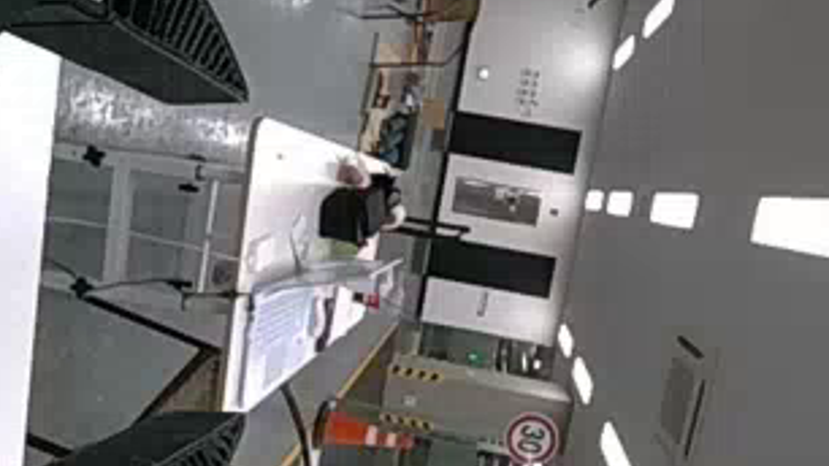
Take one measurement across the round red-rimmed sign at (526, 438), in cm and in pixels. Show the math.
Actual size ≈ 45.7 cm
Endpoints: (507, 438), (559, 438)
Apparent size = 559 - 507 = 52 px
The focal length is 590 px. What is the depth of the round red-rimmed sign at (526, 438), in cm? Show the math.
Distance = focal length × actual size / apparent size = 590 × 45.7 / 52 = 518.5 cm
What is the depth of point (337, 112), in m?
3.81
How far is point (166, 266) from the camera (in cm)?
210.8
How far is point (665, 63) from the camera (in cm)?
624.3
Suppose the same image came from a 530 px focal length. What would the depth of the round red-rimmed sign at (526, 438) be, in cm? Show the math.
Distance = focal length × actual size / apparent size = 530 × 45.7 / 52 = 465.8 cm
